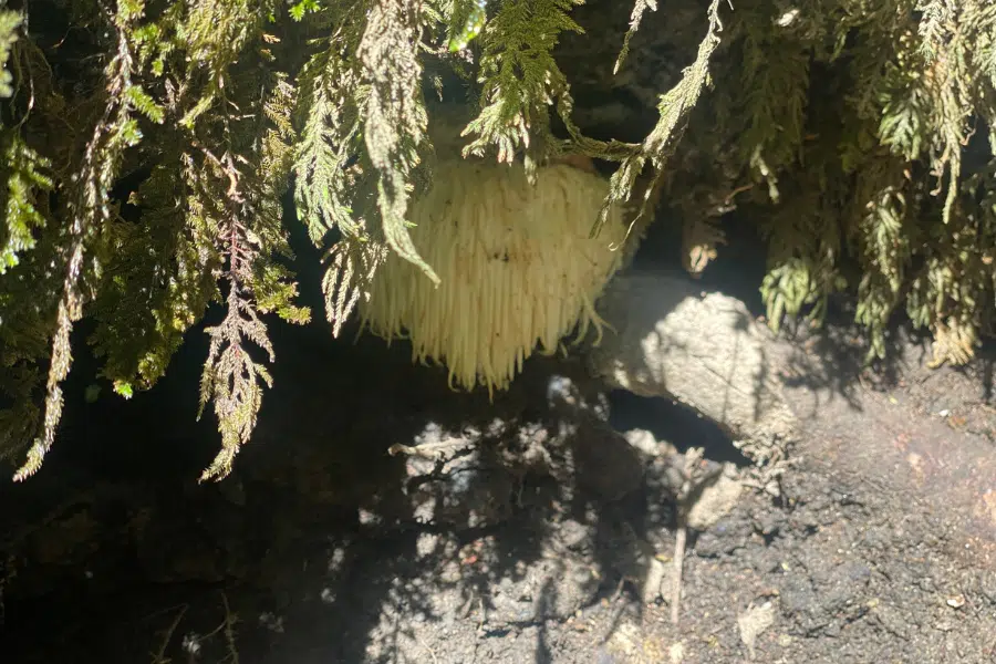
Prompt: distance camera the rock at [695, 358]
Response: 399 mm

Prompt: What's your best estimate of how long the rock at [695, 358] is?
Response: 110 mm

